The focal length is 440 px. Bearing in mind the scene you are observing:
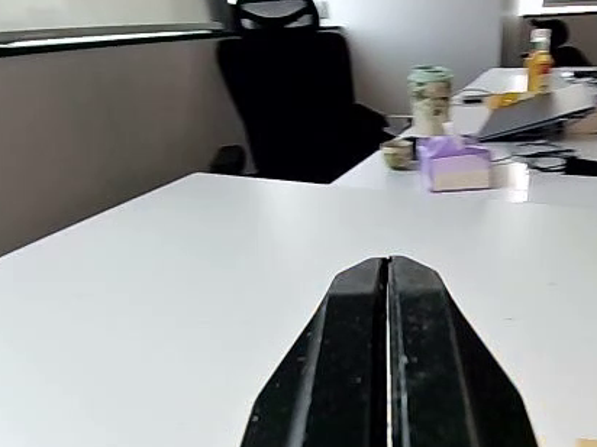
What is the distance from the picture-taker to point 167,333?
408mm

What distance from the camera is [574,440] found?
0.784 ft

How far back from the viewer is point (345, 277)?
3.29 inches

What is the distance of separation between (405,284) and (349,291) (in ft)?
0.03

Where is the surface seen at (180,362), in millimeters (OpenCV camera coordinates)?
(-92, 111, 368)

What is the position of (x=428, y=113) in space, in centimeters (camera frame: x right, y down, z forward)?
(25.0, -21.4, 82.8)

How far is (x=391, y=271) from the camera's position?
0.08 metres

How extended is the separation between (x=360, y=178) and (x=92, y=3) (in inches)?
45.76

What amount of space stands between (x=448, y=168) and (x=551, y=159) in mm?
234

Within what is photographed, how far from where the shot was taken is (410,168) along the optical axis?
74.4cm

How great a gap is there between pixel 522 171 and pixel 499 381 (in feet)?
2.34

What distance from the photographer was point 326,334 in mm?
68

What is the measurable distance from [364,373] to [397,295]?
0.060 ft

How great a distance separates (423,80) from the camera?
80.9 centimetres

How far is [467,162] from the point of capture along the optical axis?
2.019 ft

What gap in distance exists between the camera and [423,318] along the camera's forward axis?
0.222 ft

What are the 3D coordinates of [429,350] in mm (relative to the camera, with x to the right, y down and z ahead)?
(19, 19, 62)

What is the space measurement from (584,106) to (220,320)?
762 mm
